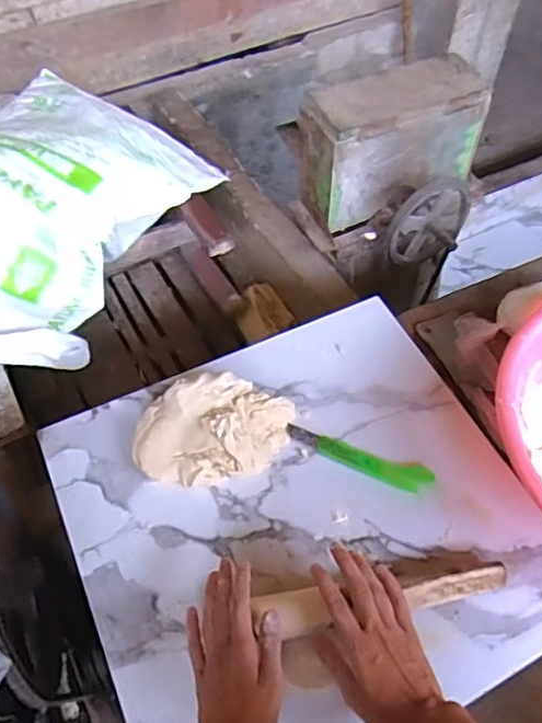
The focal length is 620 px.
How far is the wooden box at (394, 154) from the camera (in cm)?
122.2
